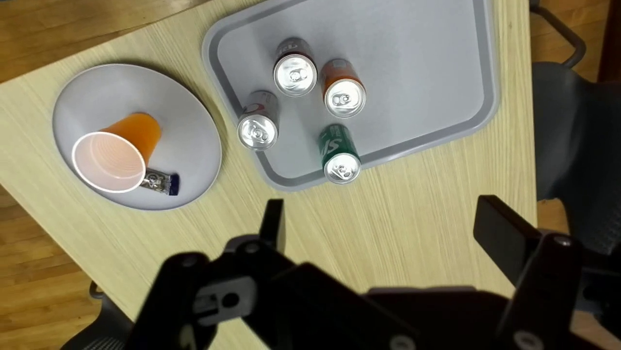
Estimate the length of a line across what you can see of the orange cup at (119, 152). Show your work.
Real span: about 9.0 cm
Edges: (108, 127), (135, 188)
Apparent span = sqrt((135 - 108)^2 + (188 - 127)^2) = 67 px
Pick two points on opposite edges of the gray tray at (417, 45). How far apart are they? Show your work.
Real span: about 41.4 cm
Edges: (228, 113), (493, 26)
Apparent span = sqrt((493 - 228)^2 + (113 - 26)^2) = 279 px
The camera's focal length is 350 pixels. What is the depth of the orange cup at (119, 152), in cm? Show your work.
Distance from the camera = focal length * real span / apparent span = 350 * 9.0 / 67 = 47.0 cm
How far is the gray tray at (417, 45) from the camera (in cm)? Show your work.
Distance from the camera = focal length * real span / apparent span = 350 * 41.4 / 279 = 51.9 cm
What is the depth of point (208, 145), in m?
0.59
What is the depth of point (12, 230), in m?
1.55
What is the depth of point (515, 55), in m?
0.55
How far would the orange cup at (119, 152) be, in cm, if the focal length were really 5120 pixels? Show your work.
Distance from the camera = focal length * real span / apparent span = 5120 * 9.0 / 67 = 687.8 cm
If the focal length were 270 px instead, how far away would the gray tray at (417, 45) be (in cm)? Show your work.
Distance from the camera = focal length * real span / apparent span = 270 * 41.4 / 279 = 40.1 cm
